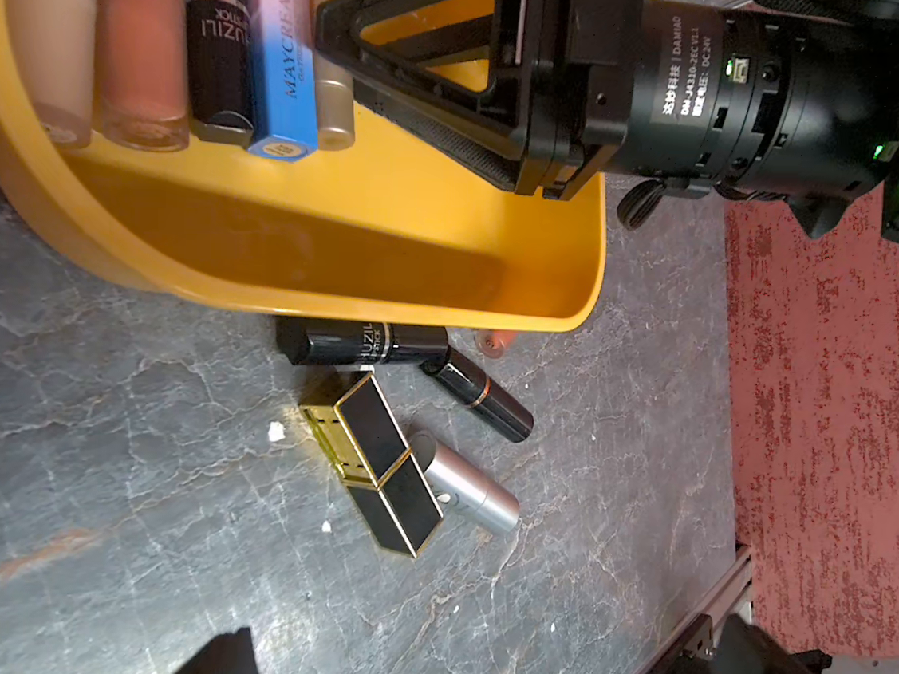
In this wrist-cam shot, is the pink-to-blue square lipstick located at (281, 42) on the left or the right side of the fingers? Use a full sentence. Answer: With respect to the fingers, the pink-to-blue square lipstick located at (281, 42) is located on the left.
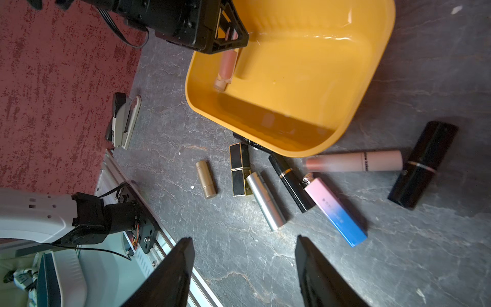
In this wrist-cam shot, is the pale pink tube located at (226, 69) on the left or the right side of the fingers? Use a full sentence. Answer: With respect to the fingers, the pale pink tube located at (226, 69) is located on the left.
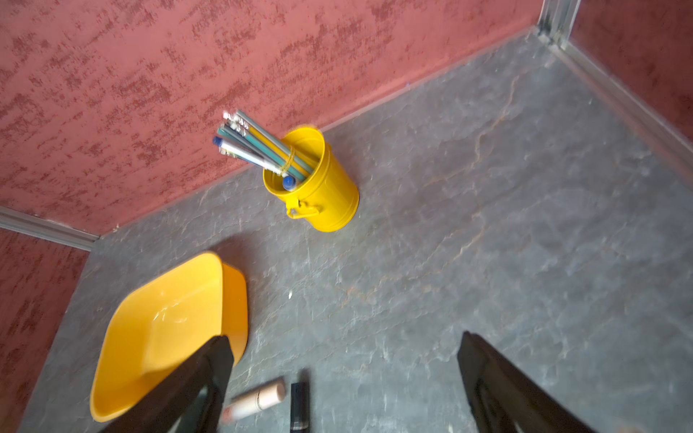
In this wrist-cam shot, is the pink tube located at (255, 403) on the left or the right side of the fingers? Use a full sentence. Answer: With respect to the fingers, the pink tube located at (255, 403) is located on the left.
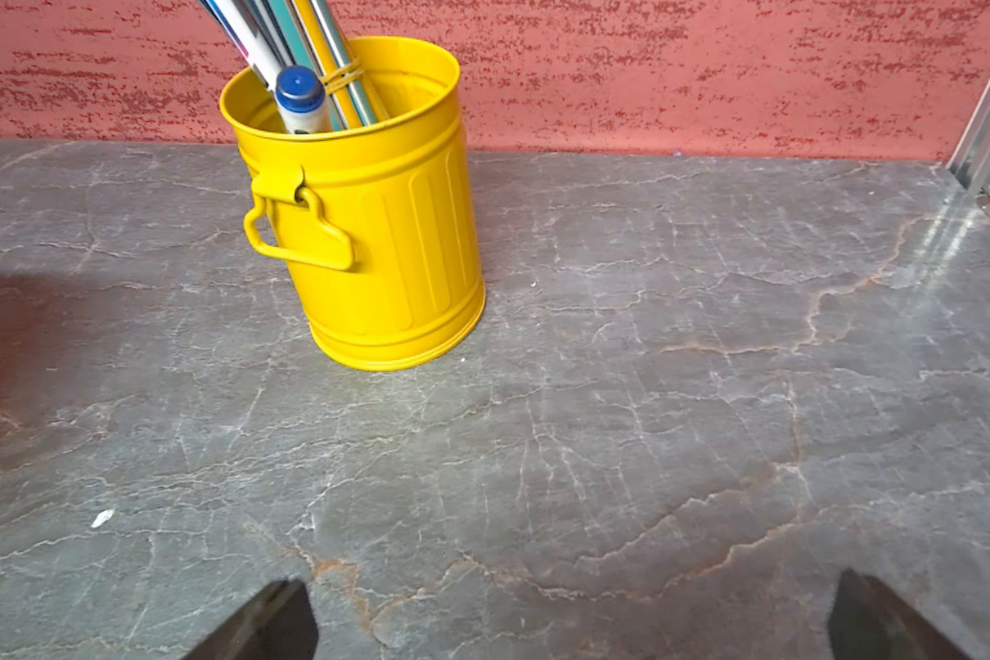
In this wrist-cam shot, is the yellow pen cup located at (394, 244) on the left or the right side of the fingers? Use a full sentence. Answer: With respect to the fingers, the yellow pen cup located at (394, 244) is located on the left.
